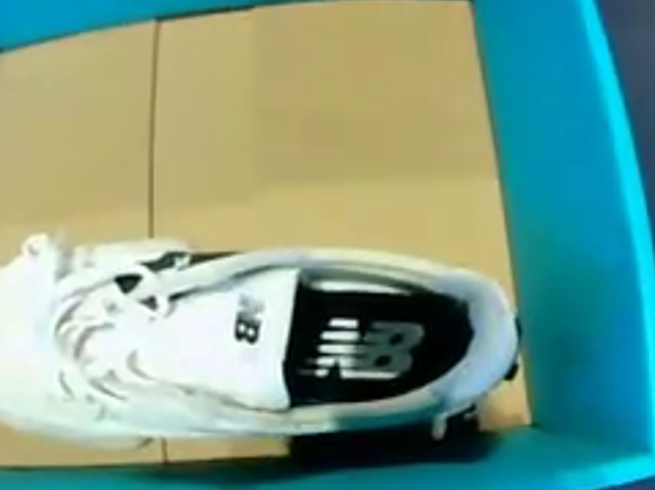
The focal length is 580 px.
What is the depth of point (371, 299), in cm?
28.0
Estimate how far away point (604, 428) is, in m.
0.237
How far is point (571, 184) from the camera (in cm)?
24.9
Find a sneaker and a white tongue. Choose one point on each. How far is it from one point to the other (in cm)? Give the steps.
Sneaker: pixel (116, 346), depth: about 21.6 cm
White tongue: pixel (220, 340), depth: about 21.1 cm
Difference across the image: about 4.7 cm
Depth difference = 21.6 - 21.1 = 0.5 cm
Straight-line distance = sqrt(difference across the image^2 + depth difference^2) = sqrt(4.7^2 + 0.5^2) = 4.7 cm
